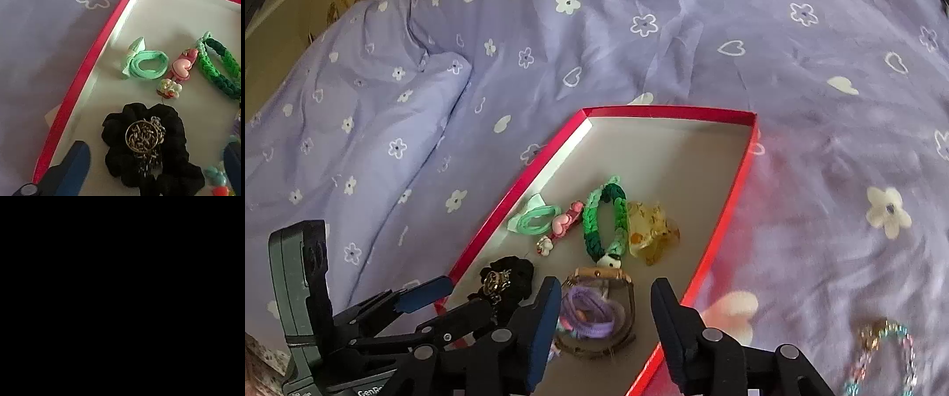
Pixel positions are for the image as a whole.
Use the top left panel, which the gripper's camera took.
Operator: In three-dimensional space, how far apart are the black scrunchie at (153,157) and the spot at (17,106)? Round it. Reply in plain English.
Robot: Looks like 11 cm.
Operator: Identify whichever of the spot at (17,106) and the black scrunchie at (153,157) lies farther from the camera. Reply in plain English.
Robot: The spot at (17,106) is further.
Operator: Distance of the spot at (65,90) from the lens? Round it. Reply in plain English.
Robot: I'd estimate 18 cm.
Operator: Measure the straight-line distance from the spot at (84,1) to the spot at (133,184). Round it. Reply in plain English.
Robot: Roughly 21 cm in a straight line.
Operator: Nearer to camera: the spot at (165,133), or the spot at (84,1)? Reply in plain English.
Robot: The spot at (165,133), it seems.
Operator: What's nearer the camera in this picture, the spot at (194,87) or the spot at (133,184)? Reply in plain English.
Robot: The spot at (133,184) is closer to the camera.
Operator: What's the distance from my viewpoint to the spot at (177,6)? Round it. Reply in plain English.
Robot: Roughly 26 cm.
